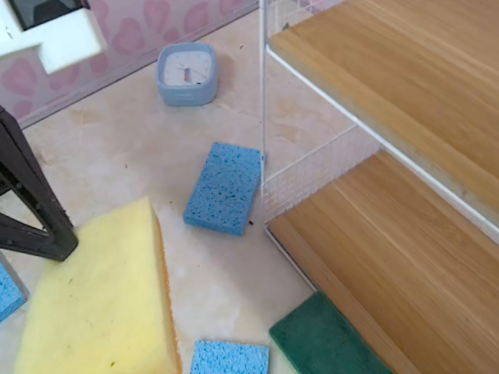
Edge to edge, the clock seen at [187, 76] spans 9.7cm.
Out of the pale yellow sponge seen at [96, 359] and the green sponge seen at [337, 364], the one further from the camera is the green sponge.
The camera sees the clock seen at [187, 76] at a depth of 65.7cm.
